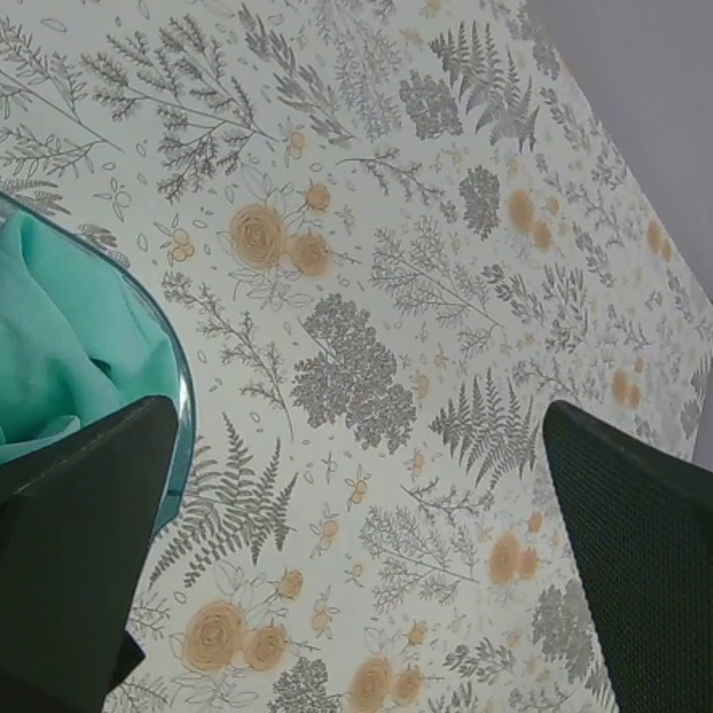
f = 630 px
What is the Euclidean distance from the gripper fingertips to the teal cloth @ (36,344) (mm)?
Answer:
Roughly 97 mm.
